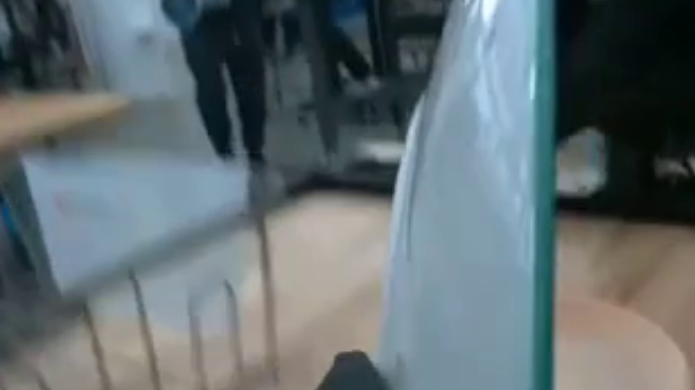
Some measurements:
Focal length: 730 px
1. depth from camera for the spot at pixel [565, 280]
559 mm
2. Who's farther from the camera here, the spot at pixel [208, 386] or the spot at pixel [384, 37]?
the spot at pixel [384, 37]
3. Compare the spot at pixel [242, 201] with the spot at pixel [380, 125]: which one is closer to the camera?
the spot at pixel [242, 201]
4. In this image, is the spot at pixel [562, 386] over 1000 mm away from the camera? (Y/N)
N
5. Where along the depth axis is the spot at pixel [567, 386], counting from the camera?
424 mm
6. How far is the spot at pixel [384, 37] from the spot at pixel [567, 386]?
3804 mm
